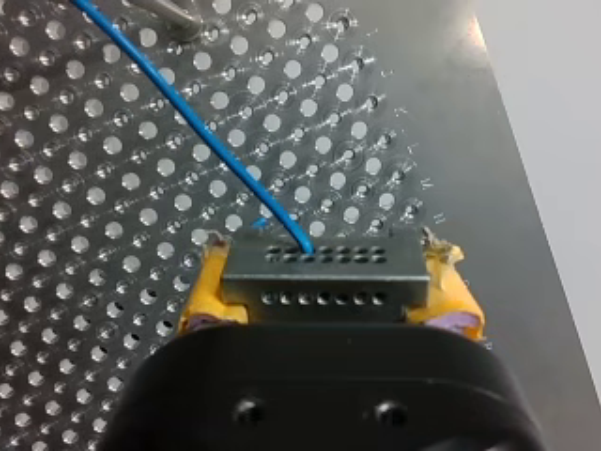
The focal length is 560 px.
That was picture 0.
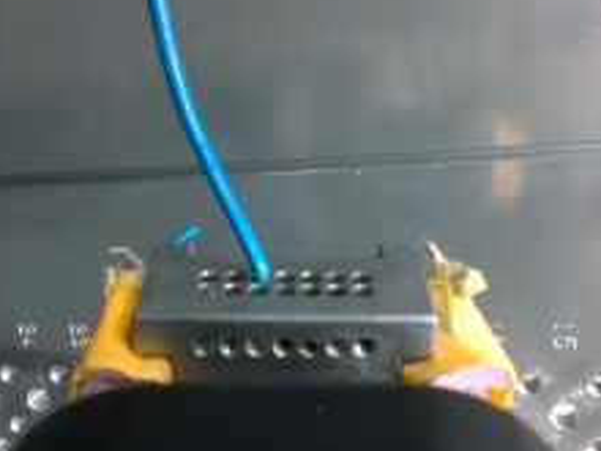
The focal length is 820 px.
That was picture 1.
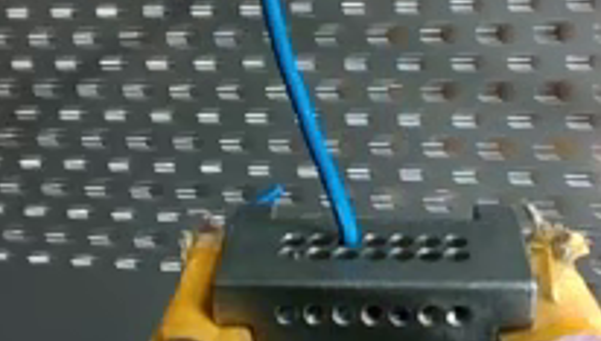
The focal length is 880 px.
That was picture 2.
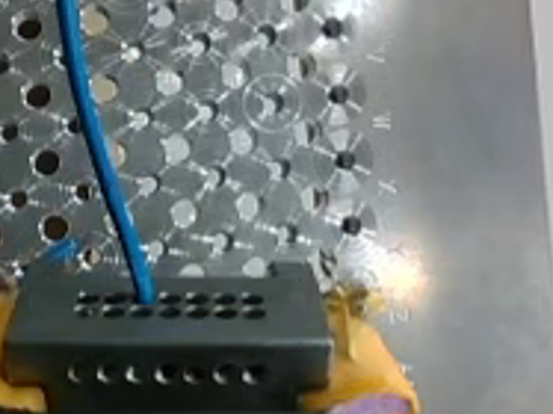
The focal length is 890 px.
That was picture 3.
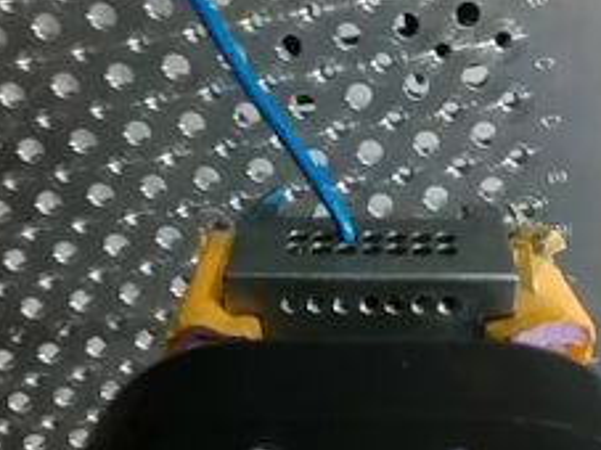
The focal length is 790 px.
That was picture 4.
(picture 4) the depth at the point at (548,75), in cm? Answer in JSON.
{"value_cm": 28.0}
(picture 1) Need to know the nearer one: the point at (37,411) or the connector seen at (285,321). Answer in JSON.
{"value": "connector seen at (285,321)"}
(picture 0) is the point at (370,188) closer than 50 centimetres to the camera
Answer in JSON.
{"value": true}
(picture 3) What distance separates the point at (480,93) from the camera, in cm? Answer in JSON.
{"value_cm": 30.5}
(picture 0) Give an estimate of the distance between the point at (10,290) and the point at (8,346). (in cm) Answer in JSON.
{"value_cm": 3.6}
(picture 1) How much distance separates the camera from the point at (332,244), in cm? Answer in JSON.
{"value_cm": 27.7}
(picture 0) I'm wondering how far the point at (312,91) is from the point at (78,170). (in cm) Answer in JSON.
{"value_cm": 14.1}
